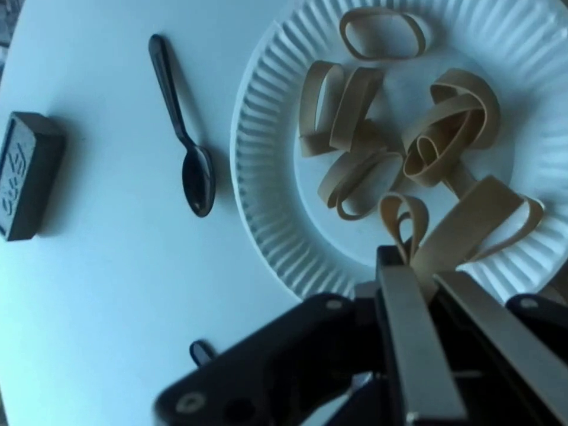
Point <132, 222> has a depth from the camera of 0.409m.
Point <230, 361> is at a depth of 0.094m.
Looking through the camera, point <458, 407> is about 0.069m away.
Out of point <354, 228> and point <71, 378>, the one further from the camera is point <71, 378>.
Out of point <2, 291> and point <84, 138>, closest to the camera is point <84, 138>.
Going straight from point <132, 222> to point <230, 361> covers 0.340m.
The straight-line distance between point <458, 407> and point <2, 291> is 0.608m.
